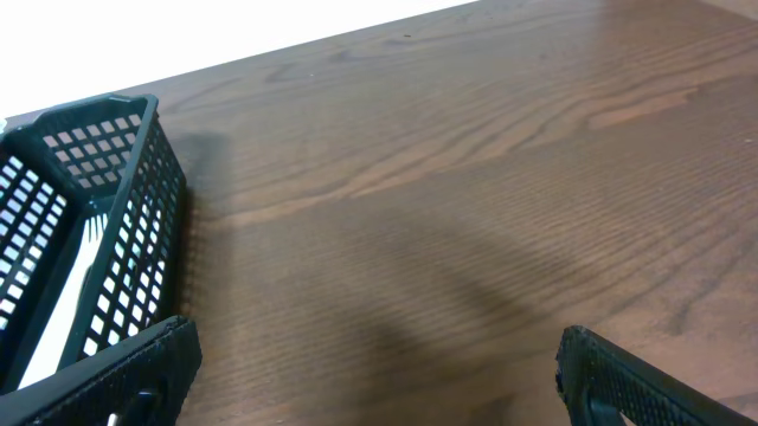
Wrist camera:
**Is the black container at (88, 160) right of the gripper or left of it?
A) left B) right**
A) left

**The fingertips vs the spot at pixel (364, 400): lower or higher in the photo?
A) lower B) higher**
B) higher

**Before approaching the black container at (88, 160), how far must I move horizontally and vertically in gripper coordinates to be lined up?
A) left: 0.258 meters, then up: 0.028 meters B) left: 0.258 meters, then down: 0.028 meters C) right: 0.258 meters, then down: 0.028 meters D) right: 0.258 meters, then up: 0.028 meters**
B) left: 0.258 meters, then down: 0.028 meters

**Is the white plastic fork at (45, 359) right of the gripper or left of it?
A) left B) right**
A) left

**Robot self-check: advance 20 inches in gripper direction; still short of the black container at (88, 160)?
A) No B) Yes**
A) No

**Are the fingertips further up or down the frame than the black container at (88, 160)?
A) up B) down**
B) down

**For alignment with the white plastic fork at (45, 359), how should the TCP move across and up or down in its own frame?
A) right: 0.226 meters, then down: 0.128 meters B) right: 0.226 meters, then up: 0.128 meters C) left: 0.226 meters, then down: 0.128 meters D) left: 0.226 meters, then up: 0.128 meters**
C) left: 0.226 meters, then down: 0.128 meters

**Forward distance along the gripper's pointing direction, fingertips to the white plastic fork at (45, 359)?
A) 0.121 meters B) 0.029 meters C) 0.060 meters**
A) 0.121 meters

